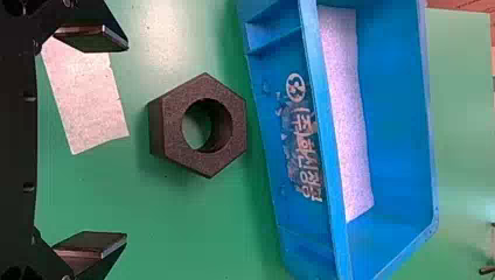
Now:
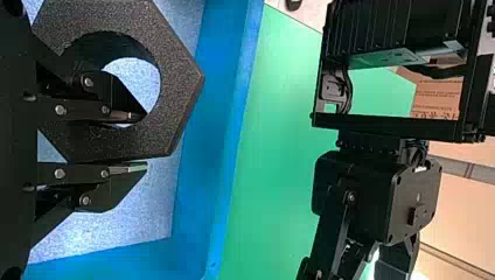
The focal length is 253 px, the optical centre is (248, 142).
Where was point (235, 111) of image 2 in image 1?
[426, 90]
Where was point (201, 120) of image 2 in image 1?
[385, 108]
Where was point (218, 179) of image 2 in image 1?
[426, 143]
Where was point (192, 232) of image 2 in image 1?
[403, 192]
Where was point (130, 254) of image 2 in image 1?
[364, 222]
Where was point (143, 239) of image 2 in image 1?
[361, 211]
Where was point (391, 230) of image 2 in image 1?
out of view
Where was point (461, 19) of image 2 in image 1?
out of view
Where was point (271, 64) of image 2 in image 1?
hidden
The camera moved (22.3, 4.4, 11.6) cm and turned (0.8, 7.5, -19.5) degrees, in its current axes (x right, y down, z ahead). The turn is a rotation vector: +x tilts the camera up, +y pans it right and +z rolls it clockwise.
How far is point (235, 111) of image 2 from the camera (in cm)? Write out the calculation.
Match in image 1: (426, 90)
Lens distortion: small
With the camera's turn undone = (426, 90) rotated by (-0.8, -7.5, 19.5) degrees = (387, 150)
Shift in x = 387 - 235 = 152 px
Pixels from centre = 387 - 248 = 139 px
Depth = (focal length * move right - pixels from centre * move ahead) / shift = (253 * 22.3 - 139 * 11.6) / 152 = (5641.9 - 1612.4) / 152 = 4029.5 / 152 = 26.5 cm
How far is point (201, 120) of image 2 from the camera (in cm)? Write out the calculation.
Match in image 1: (385, 108)
Lens distortion: small
With the camera's turn undone = (385, 108) rotated by (-0.8, -7.5, 19.5) degrees = (348, 153)
Shift in x = 348 - 201 = 147 px
Pixels from centre = 348 - 248 = 100 px
Depth = (focal length * move right - pixels from centre * move ahead) / shift = (253 * 22.3 - 100 * 11.6) / 147 = (5641.9 - 1160) / 147 = 4481.9 / 147 = 30.5 cm
